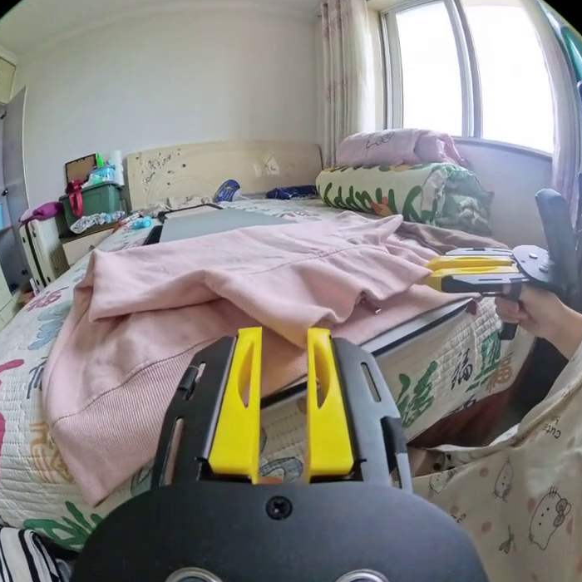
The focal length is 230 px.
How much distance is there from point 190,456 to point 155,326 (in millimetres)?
194

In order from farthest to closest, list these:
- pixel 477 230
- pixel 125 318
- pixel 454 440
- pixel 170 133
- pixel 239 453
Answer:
pixel 170 133 → pixel 477 230 → pixel 454 440 → pixel 125 318 → pixel 239 453

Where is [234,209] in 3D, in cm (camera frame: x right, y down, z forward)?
(-34.0, -50.5, 138.6)

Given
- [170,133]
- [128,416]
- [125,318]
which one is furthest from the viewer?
[170,133]

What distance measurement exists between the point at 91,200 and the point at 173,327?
2198 mm

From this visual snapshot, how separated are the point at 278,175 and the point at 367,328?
2550mm

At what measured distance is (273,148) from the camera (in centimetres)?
231.9

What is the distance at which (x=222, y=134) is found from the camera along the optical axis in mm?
2057

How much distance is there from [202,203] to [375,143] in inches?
56.08

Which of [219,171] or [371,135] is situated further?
[219,171]

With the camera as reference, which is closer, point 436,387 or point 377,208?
point 436,387

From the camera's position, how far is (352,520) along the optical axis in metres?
0.036

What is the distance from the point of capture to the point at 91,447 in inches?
4.35

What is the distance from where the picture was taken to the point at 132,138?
170.9 centimetres

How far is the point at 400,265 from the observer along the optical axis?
0.264 m

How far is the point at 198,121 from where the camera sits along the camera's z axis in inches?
75.38

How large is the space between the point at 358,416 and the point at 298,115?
2976 mm

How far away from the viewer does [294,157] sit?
7.979ft

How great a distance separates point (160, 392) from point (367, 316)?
0.221 m

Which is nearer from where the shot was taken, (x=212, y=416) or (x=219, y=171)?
(x=212, y=416)

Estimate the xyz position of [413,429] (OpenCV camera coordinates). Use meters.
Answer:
(0.189, 0.202, 0.284)

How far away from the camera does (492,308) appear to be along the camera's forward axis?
352 mm

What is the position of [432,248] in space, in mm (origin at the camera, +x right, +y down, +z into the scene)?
(393, -129, 584)
